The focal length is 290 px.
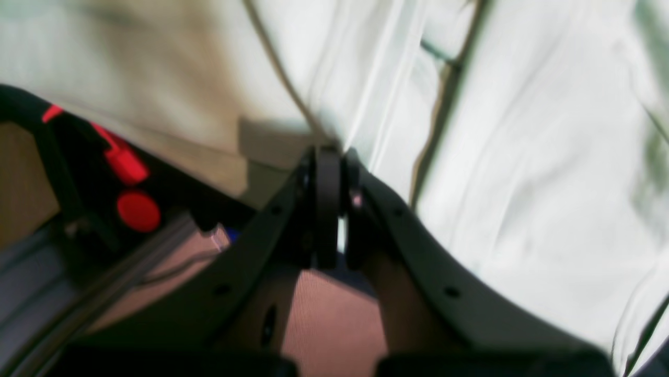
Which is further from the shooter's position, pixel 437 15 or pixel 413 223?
pixel 437 15

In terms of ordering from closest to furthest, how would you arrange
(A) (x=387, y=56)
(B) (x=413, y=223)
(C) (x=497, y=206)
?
(B) (x=413, y=223), (A) (x=387, y=56), (C) (x=497, y=206)

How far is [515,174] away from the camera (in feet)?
0.49

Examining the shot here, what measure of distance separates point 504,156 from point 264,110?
0.401ft

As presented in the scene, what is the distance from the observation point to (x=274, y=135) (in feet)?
0.45

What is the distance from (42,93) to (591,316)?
34.9 cm

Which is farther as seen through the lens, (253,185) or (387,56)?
(253,185)

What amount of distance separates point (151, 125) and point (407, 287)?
153 millimetres

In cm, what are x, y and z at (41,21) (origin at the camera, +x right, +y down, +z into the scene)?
(-14.3, -8.1, 13.5)

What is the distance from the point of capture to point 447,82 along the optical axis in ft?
0.44

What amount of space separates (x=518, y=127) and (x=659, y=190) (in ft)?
0.31

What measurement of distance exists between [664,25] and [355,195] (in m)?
0.17

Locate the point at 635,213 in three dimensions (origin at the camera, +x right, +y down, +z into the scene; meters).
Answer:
(0.170, 0.014, 0.160)

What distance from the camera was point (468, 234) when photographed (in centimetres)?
15.0

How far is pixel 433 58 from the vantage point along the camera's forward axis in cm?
12.8

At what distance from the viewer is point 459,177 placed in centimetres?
14.8

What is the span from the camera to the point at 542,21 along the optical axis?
12.7cm

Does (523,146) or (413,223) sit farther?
(523,146)

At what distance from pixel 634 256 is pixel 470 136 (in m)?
0.13

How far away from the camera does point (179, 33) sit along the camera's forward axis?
13.5 centimetres

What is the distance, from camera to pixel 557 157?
14.9cm

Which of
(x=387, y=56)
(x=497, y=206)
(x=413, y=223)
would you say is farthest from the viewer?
(x=497, y=206)

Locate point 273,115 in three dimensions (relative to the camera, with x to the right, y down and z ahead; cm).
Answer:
(-2.9, -3.4, 13.3)
